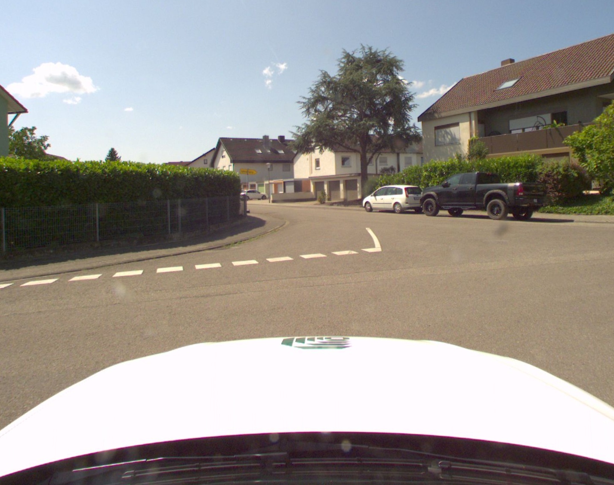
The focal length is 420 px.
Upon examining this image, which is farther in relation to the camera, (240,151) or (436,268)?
(240,151)

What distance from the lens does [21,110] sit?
22.1 meters

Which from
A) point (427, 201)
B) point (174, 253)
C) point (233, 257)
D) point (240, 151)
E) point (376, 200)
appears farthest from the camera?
point (240, 151)

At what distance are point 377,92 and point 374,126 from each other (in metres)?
3.04

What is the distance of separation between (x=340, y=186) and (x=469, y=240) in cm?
3211

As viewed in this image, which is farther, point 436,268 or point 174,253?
point 174,253

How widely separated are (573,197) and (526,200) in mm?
4941

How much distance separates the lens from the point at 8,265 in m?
9.67

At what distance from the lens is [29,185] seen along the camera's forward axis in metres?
10.6

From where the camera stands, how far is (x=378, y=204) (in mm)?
24652

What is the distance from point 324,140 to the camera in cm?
3552

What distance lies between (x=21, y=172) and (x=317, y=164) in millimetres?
48379

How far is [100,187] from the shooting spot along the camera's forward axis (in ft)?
38.9

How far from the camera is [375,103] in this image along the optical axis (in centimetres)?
3568

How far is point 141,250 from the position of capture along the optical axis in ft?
37.6

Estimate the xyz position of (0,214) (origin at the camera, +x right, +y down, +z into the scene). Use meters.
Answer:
(-7.45, -0.70, 10.24)

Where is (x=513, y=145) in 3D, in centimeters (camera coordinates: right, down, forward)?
(1307, -604, 2568)

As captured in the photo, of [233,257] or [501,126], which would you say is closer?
[233,257]

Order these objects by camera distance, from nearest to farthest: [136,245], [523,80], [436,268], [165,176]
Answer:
[436,268] → [136,245] → [165,176] → [523,80]

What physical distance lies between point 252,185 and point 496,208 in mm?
49255

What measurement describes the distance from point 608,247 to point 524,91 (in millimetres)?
20307

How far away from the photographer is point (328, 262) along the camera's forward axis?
322 inches

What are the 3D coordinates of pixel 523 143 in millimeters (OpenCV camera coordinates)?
(13399, -6017, 25067)
